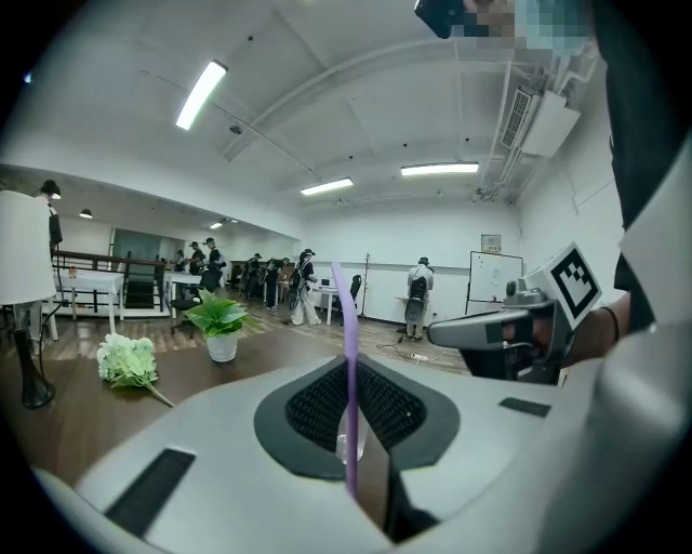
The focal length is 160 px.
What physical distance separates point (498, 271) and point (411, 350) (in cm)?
220.5

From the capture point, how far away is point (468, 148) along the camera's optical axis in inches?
75.99

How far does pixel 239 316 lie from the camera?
393mm

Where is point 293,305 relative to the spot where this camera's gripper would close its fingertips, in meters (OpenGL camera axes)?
(-1.141, -0.574, -3.147)

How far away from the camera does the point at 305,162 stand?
3102mm

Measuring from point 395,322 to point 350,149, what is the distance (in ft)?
12.704

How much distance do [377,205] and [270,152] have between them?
2.765 m

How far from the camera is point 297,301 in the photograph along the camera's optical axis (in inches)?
128.08

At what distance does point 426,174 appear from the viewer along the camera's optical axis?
2818 mm

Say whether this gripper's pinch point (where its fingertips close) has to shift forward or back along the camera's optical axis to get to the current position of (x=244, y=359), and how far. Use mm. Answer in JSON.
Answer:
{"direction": "forward", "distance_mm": 328}

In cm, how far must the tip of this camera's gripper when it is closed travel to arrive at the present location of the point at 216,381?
44.4

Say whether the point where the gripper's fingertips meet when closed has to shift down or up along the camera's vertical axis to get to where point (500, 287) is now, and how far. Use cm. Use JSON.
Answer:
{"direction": "down", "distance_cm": 16.9}

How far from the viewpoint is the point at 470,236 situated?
3013 millimetres

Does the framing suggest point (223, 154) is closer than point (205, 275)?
No

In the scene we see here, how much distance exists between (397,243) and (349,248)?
1.249m

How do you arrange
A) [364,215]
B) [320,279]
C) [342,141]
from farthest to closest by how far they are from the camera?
[320,279] → [364,215] → [342,141]

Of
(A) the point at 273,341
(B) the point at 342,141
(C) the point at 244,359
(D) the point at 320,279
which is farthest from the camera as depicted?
(D) the point at 320,279

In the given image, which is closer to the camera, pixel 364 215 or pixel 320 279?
pixel 364 215

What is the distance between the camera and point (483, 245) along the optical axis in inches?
113.53

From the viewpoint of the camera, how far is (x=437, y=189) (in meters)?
3.003

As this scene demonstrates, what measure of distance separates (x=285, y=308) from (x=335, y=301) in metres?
1.647

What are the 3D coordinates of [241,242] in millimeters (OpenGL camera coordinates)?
(-4329, 1321, -5894)

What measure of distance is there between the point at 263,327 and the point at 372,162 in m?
3.705

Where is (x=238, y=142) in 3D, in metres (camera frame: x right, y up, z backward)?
(-2.144, 2.603, -2.299)

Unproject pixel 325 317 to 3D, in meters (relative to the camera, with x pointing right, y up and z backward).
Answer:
(-0.547, -1.036, -3.912)

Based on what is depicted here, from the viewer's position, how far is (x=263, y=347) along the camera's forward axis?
21.47 inches

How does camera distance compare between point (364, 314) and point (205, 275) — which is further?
point (364, 314)
